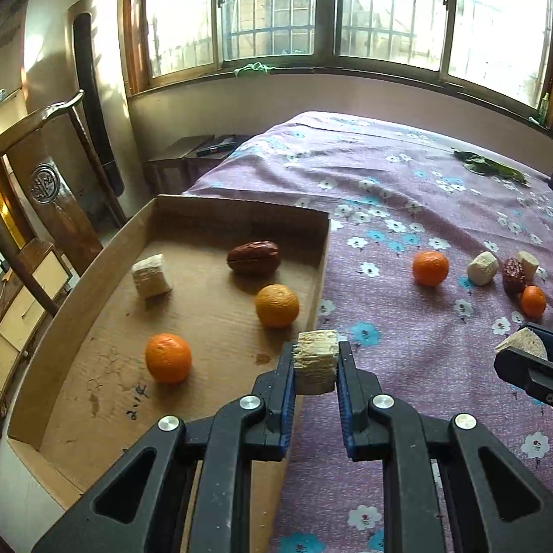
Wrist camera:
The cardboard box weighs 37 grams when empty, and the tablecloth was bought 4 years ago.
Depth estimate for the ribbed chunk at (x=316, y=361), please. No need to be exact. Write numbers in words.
Four inches
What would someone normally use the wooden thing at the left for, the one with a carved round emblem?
It is a chair, used for sitting on.
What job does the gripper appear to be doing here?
It seems to be moving small food-like items between the table and the cardboard box.
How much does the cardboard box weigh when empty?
37 grams
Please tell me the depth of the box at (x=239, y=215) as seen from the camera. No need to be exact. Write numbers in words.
Eleven inches
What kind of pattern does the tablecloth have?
White and blue flowers
